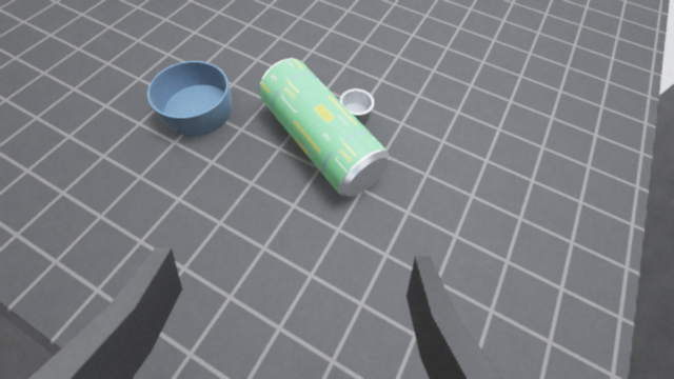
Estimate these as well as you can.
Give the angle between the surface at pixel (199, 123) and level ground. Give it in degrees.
86
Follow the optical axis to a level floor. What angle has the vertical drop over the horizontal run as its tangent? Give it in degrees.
61
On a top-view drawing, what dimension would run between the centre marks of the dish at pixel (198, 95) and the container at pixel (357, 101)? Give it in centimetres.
16
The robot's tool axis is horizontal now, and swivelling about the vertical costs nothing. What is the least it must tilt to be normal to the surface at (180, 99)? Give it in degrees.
90
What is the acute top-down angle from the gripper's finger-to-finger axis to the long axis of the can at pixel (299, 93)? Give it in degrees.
53
